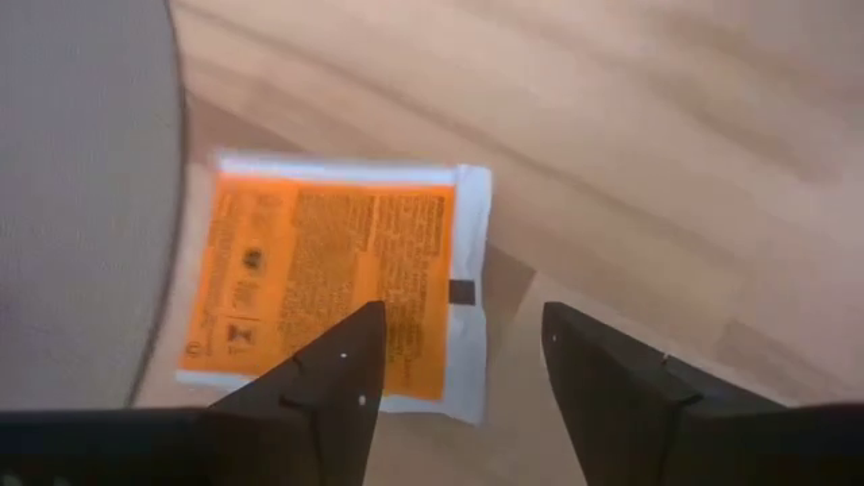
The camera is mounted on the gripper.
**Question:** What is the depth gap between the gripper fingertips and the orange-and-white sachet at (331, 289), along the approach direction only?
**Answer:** 0.012 m

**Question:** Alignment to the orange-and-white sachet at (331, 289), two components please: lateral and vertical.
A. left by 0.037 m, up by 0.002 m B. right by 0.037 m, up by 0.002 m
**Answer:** A. left by 0.037 m, up by 0.002 m

